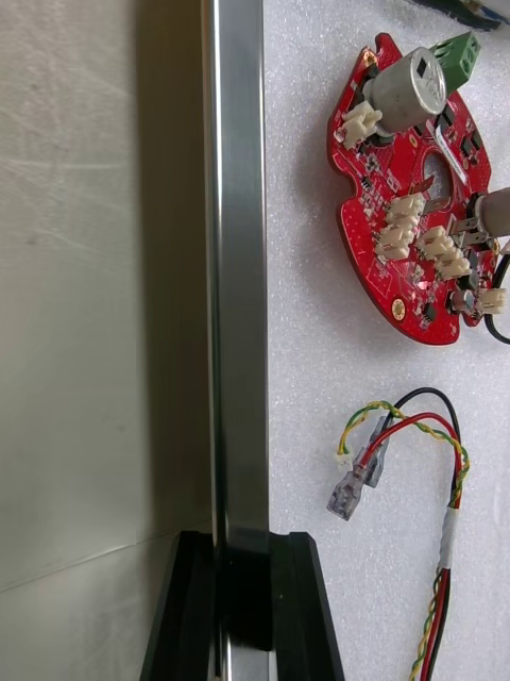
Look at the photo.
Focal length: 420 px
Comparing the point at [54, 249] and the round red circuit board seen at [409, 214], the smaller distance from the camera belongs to the point at [54, 249].
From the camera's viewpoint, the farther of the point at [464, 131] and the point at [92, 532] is the point at [464, 131].
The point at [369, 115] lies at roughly 0.129 metres from the camera.
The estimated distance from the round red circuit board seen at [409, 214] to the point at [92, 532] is 0.136 metres.
